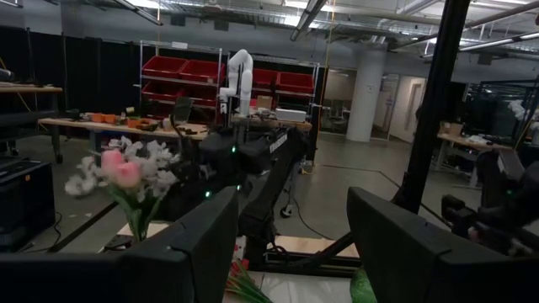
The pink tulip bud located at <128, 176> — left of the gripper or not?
Yep
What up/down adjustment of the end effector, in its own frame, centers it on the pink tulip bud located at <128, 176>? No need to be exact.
0.12m down
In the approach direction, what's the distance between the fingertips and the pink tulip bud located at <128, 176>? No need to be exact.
Approx. 0.29m
